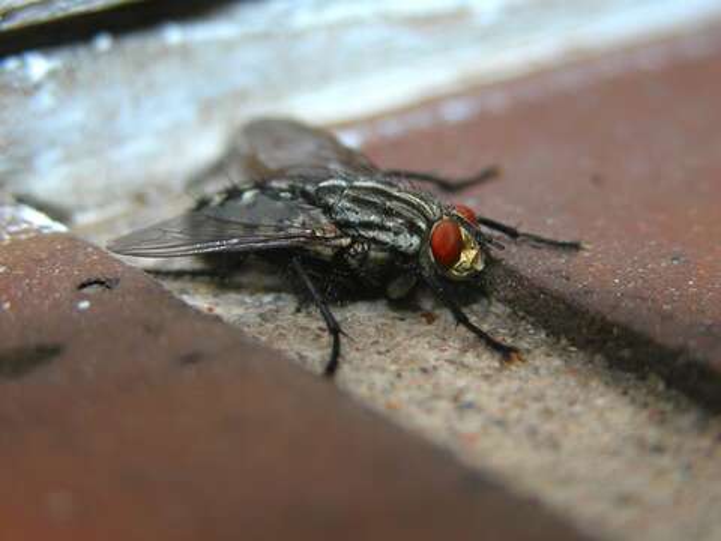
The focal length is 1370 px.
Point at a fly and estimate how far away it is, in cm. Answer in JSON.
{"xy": [338, 223], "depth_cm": 4.5}
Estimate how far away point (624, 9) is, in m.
0.061
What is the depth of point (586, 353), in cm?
3.8
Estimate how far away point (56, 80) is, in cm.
4.8
